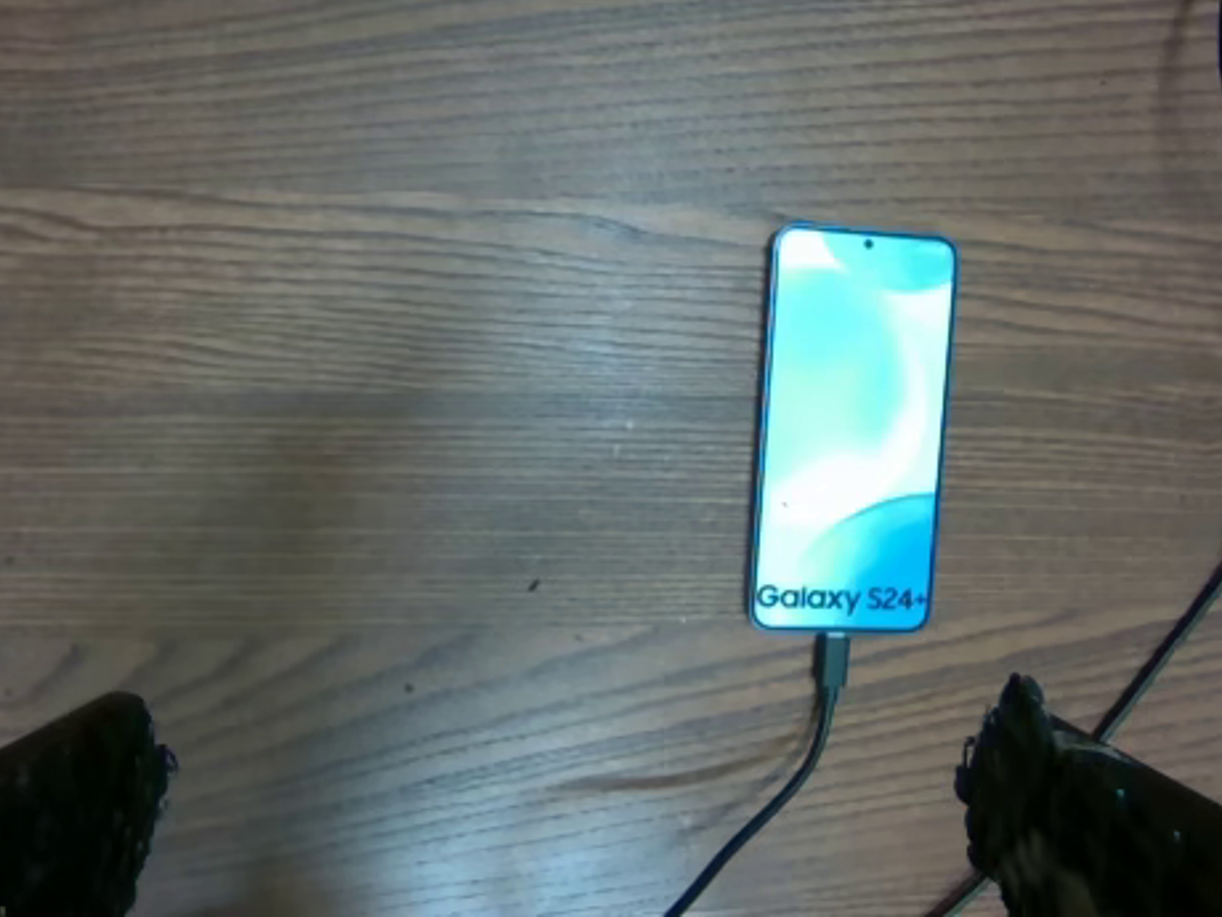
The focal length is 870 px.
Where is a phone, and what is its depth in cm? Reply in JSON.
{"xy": [859, 283], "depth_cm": 33.4}
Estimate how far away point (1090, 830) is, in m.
0.079
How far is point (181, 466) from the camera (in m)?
0.313
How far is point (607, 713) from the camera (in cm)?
34.2
